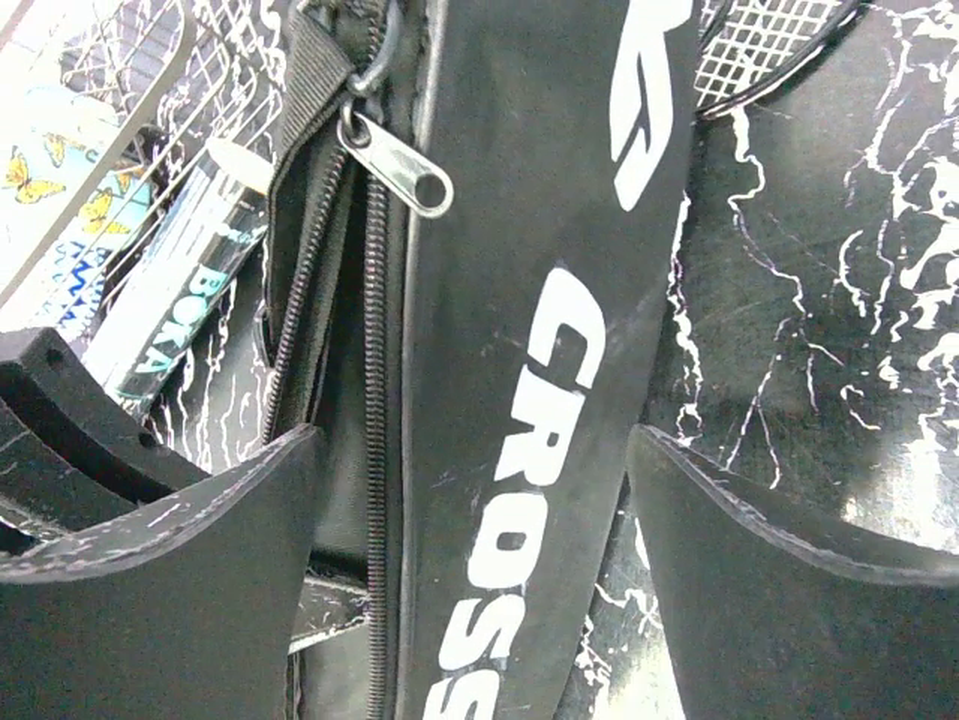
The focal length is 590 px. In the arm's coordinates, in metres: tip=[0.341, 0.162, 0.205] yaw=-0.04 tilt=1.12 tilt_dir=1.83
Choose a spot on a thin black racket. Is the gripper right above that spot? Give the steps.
Thin black racket: at (760, 41)
Where the gripper would land: (671, 450)
Error right in the image ≈ 0.062 m
Error up in the image ≈ 0.207 m
Image right, in the arm's axes = (cos(yaw), sin(yaw)) = (cos(-0.04), sin(-0.04)) = (0.999, -0.040)
Image up, in the arm's axes = (-sin(yaw), cos(yaw)) = (0.040, 0.999)
Move = error right × image right + error up × image up = 0.062 × (0.999, -0.040) + 0.207 × (0.040, 0.999) = (0.070, 0.204) m
New position = tip + move = (0.341, 0.162) + (0.070, 0.204) = (0.411, 0.366) m
Distance to move = √(0.070² + 0.204²) = 0.216 m
Lined up (within 0.02 m)? 0.216 ≥ 0.02, so no
